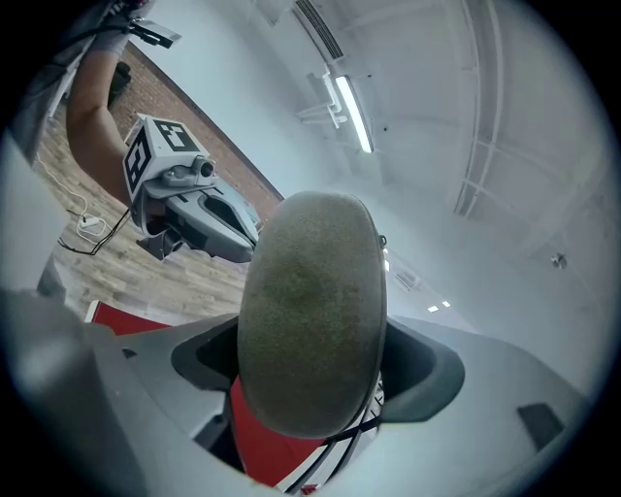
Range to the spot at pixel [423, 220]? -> The camera is 2.34 m from the spot at pixel [423, 220].
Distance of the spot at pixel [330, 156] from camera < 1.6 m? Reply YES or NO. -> NO
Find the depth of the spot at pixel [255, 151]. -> Estimated at 2.77 m.
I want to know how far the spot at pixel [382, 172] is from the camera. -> The camera is 2.88 m from the spot at pixel [382, 172].
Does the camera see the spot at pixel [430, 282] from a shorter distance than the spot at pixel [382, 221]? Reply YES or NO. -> YES
